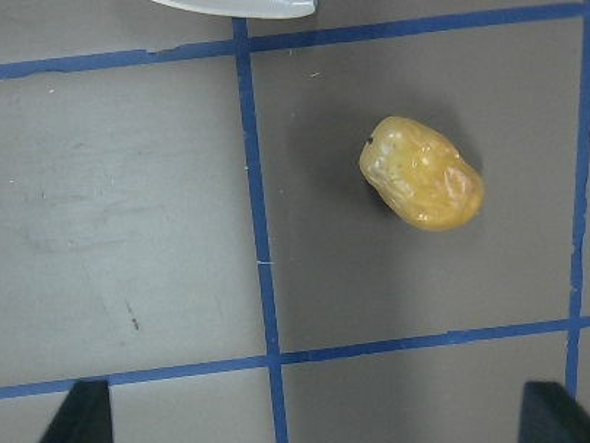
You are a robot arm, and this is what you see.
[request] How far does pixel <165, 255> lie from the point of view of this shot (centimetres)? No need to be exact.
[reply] 48 centimetres.
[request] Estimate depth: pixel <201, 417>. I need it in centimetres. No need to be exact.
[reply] 51 centimetres.
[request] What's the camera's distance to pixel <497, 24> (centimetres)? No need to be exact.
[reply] 48 centimetres.
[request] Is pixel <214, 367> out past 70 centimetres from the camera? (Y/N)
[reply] N.
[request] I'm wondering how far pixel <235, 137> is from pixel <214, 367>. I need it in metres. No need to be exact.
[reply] 0.17 metres.
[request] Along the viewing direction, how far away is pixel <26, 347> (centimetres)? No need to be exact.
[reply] 48 centimetres.
